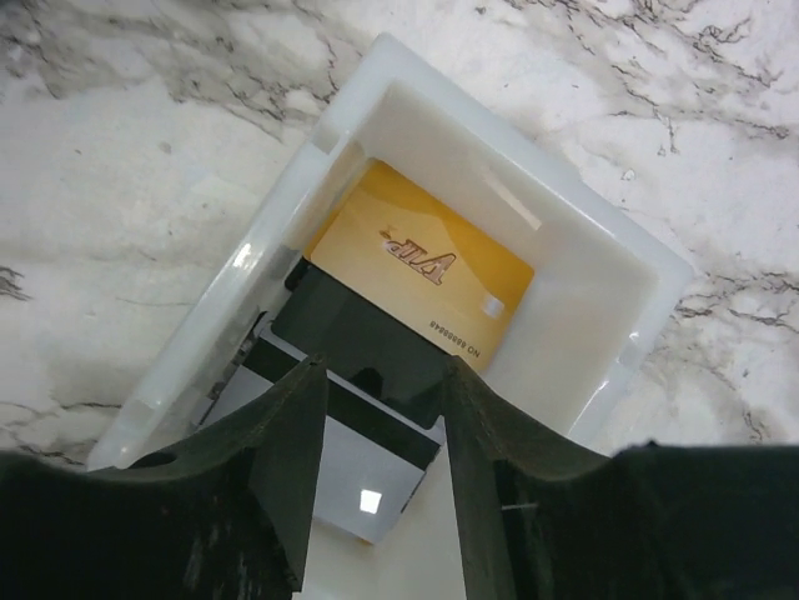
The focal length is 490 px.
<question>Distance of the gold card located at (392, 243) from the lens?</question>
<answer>Around 203 millimetres.</answer>
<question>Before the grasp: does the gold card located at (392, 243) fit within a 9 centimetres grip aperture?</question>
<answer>yes</answer>
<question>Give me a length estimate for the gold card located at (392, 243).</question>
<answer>Looks like 88 millimetres.</answer>
